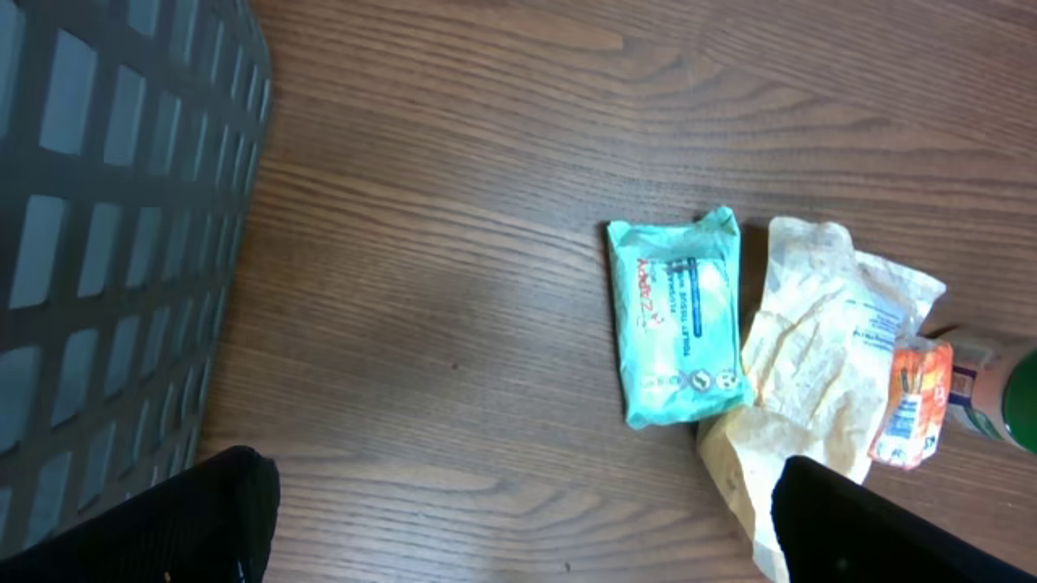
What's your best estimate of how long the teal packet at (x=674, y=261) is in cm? Around 11.8 cm, longest side.
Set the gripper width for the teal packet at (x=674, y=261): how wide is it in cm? It's about 7.0 cm across.
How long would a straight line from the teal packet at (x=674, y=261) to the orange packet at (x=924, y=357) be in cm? Approximately 15.8 cm.
